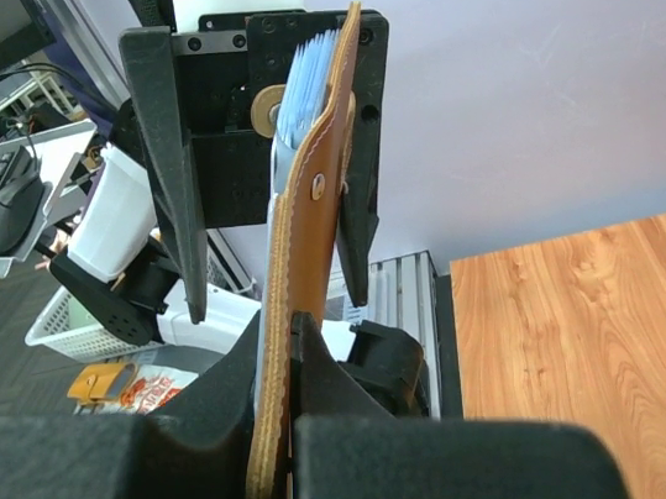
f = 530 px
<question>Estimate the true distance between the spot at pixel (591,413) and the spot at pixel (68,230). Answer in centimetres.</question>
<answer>56.2 cm</answer>
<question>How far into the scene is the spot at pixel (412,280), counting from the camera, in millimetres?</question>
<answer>777 mm</answer>
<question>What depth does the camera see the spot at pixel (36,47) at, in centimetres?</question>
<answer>51.6 cm</answer>
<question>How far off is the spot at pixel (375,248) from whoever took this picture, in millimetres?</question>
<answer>819 mm</answer>
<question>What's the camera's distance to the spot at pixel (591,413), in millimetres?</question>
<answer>527 mm</answer>
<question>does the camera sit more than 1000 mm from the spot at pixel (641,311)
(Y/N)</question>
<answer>N</answer>
